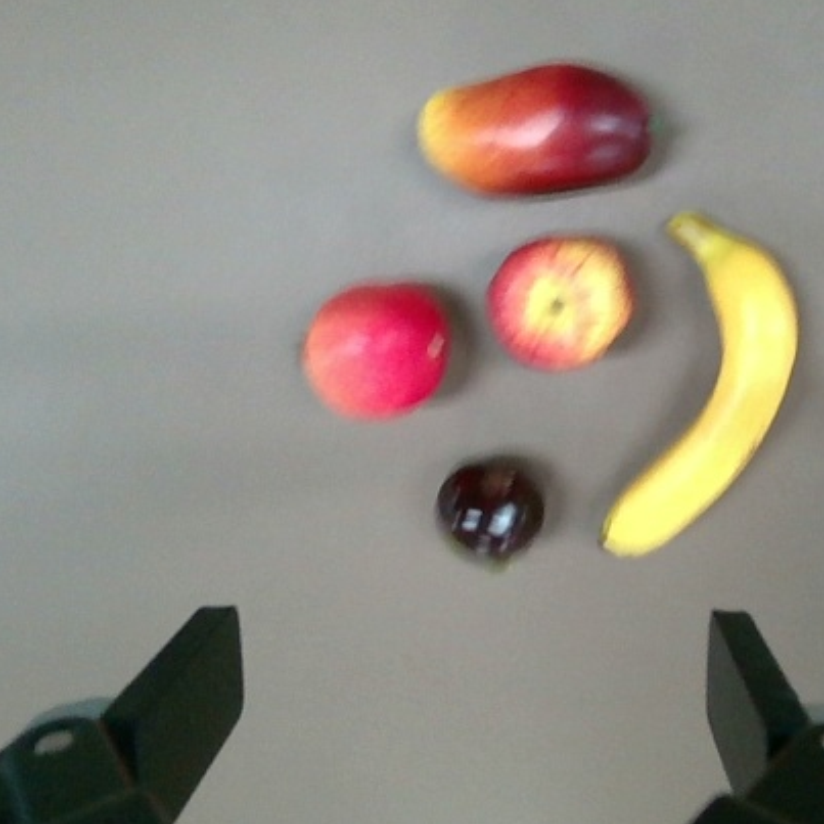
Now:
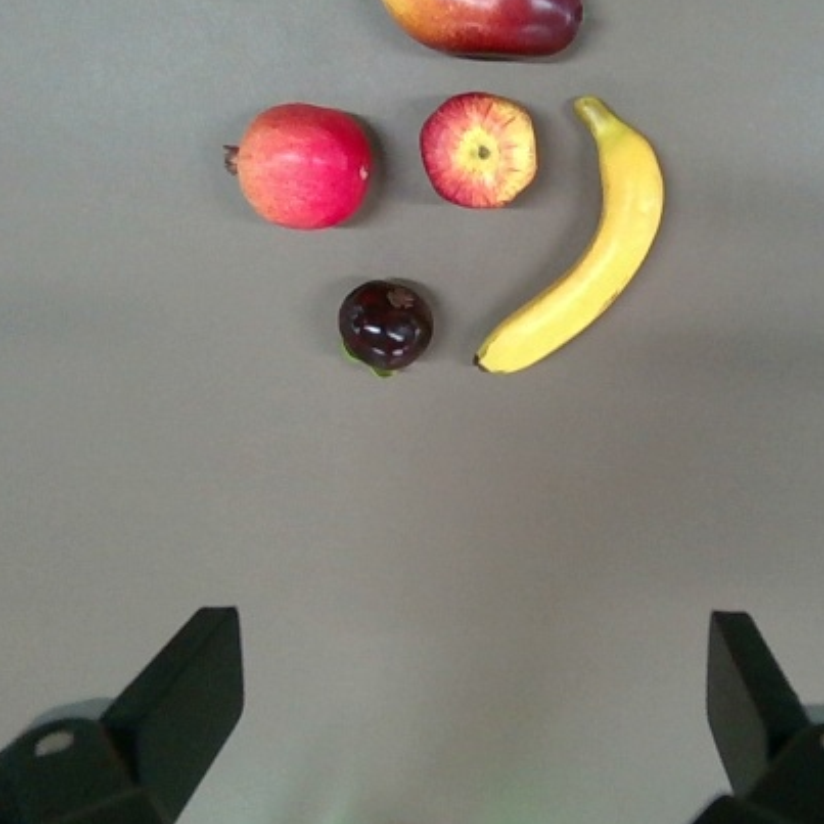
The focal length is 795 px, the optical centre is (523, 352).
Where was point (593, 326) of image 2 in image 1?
[741, 480]
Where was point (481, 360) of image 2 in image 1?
[606, 542]
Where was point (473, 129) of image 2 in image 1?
[540, 283]
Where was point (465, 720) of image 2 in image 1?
out of view
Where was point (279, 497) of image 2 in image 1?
[412, 708]
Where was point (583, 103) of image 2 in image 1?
[676, 224]
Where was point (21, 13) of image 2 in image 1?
[114, 243]
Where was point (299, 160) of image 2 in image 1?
[358, 349]
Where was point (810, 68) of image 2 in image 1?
out of view
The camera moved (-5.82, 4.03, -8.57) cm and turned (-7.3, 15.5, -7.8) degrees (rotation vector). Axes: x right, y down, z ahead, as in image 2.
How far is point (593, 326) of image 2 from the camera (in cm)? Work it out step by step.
Same point in image 1: (741, 480)
Lens distortion: small
With the camera's turn undone = (741, 480) rotated by (7.3, -15.5, 7.8) degrees = (508, 388)
Shift in x = 508 − 593 = -85 px
Pixels from centre = 508 − 523 = -15 px
Depth = (focal length × move right − pixels from centre × move ahead) / shift = (795 × (-5.82) − (-15) × (-8.57)) / (-85) = (-4626.9 − 128.55) / (-85) = -4755.45 / (-85) = 55.9 cm
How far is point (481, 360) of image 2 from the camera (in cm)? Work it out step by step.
Same point in image 1: (606, 542)
Lens distortion: small
With the camera's turn undone = (606, 542) rotated by (7.3, -15.5, 7.8) degrees = (371, 434)
Shift in x = 371 − 481 = -110 px
Pixels from centre = 371 − 523 = -152 px
Depth = (focal length × move right − pixels from centre × move ahead) / shift = (795 × (-5.82) − (-152) × (-8.57)) / (-110) = (-4626.9 − 1302.64) / (-110) = -5929.54 / (-110) = 53.9 cm
